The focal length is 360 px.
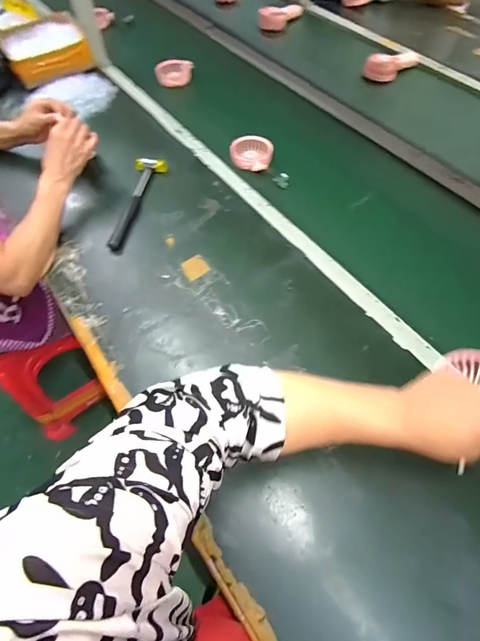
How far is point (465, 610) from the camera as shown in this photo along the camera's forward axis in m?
0.404

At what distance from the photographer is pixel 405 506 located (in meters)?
0.485

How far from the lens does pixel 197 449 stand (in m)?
0.269

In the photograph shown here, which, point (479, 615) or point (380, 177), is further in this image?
point (380, 177)

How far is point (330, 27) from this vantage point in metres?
1.136

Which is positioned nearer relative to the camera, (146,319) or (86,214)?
(146,319)

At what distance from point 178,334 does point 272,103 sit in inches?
28.13

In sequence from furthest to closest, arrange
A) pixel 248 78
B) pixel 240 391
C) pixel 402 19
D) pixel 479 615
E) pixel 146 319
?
pixel 402 19, pixel 248 78, pixel 146 319, pixel 479 615, pixel 240 391

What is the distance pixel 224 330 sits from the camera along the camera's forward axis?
58.7 centimetres

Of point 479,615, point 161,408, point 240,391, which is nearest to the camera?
point 161,408

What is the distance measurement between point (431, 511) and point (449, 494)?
0.031m

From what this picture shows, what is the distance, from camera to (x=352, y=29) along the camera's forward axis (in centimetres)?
112.7

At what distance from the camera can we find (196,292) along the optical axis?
627 millimetres

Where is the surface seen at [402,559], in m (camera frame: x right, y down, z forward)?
(0.208, 0.304, 0.461)

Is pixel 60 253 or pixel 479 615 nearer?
pixel 479 615

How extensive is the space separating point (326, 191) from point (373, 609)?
70.7 cm

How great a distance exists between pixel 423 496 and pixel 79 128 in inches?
32.36

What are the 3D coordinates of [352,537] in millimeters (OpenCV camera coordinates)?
(157, 302, 503)

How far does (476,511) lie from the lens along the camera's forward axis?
44.0 cm

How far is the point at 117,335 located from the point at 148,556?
430mm

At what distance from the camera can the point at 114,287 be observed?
63.7 centimetres

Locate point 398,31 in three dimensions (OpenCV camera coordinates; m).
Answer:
(0.551, -1.001, 1.252)

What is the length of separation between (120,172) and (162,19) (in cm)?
74.1
